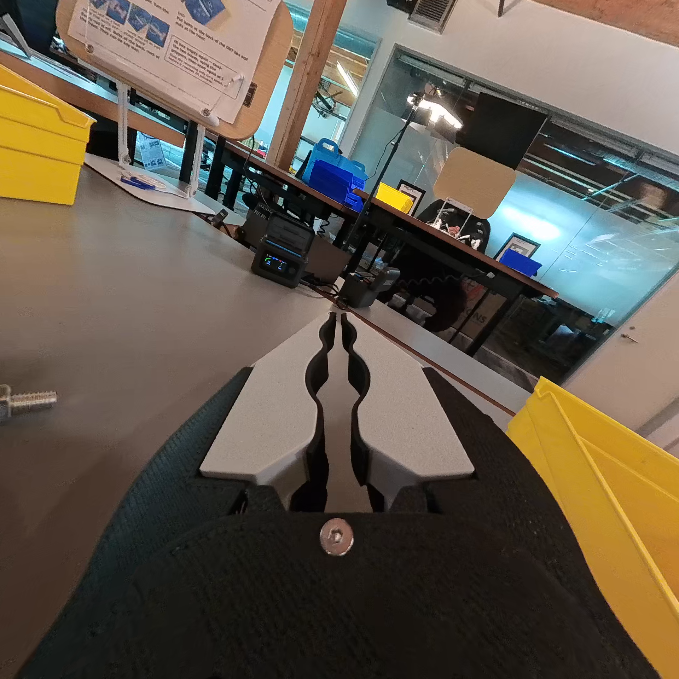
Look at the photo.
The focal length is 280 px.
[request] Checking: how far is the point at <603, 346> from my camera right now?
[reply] 318.1 cm
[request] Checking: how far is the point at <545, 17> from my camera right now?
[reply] 268.0 cm
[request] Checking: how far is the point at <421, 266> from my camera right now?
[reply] 165.1 cm
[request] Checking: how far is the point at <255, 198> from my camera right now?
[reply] 245.2 cm
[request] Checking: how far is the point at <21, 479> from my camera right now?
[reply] 12.1 cm
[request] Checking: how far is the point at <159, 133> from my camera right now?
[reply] 65.0 cm
